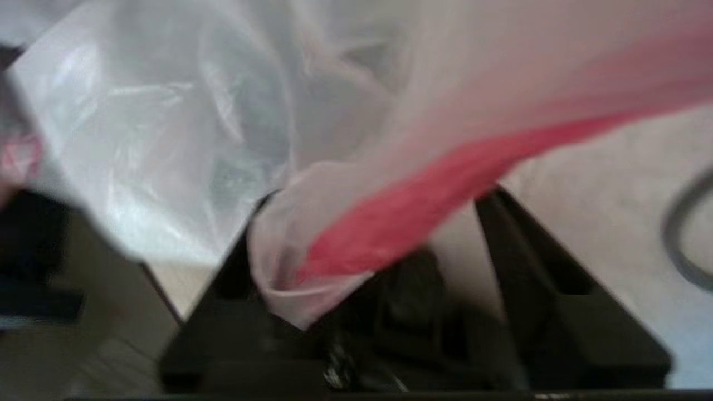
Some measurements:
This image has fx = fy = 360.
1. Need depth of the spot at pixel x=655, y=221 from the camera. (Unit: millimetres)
Approximately 438 mm
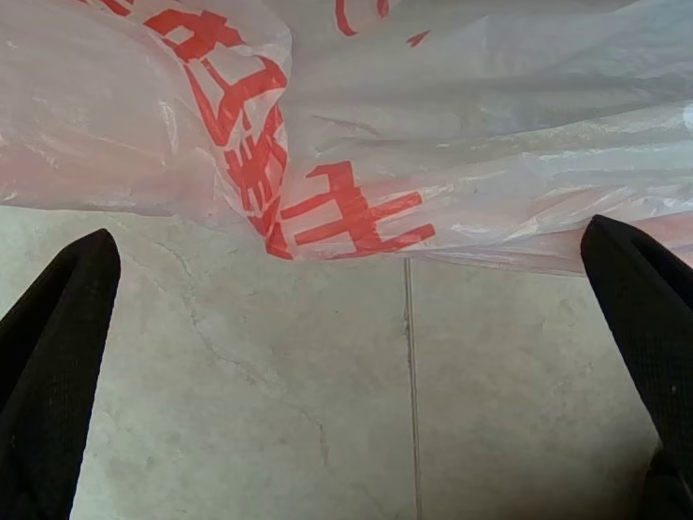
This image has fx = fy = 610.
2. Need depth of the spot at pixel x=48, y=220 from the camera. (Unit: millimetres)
Approximately 376 mm
